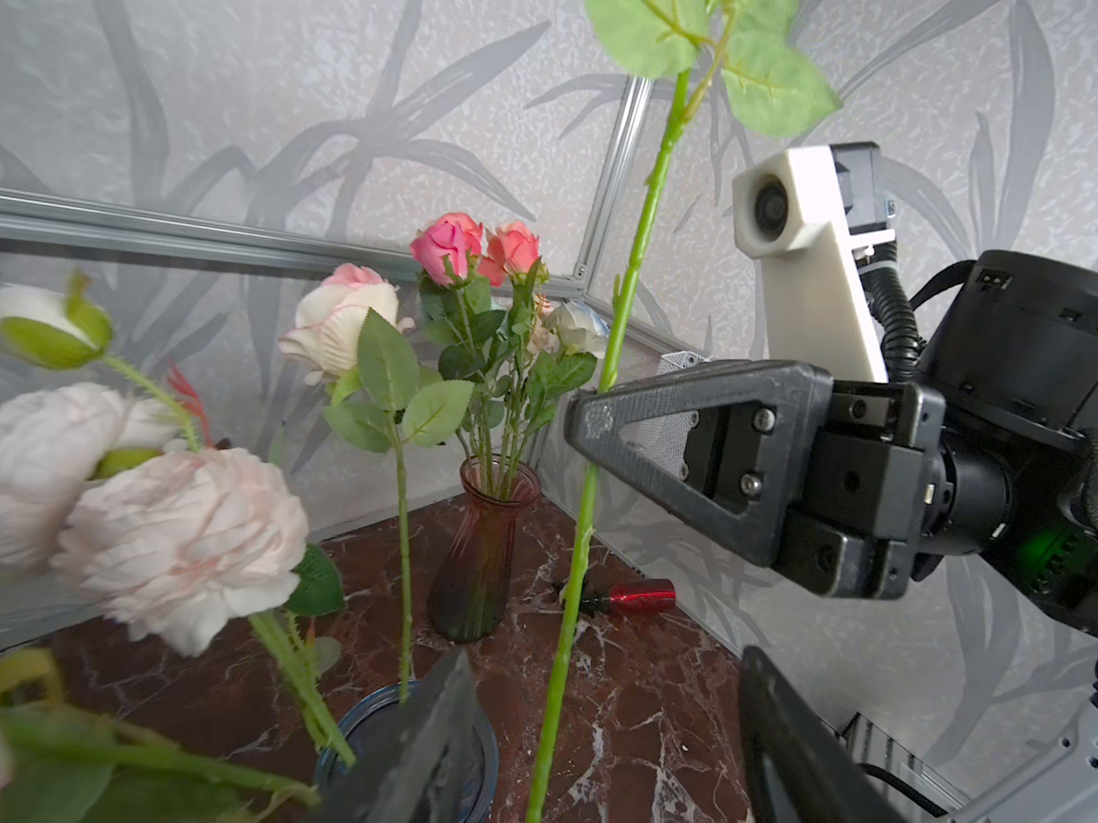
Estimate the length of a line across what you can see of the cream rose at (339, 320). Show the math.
Physical size ≈ 7.7 cm
Edge pixels: (298, 362), (381, 279)
Size in the image = √((381 - 298)² + (362 - 279)²) = 117 px
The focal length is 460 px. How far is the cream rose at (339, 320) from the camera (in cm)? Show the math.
Depth = focal length · physical size / size in the image = 460 · 7.7 / 117 = 30.3 cm
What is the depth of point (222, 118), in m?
0.430
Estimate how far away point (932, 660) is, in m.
0.655
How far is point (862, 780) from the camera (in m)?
0.061
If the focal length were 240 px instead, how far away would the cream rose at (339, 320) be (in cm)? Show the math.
Depth = focal length · physical size / size in the image = 240 · 7.7 / 117 = 15.8 cm
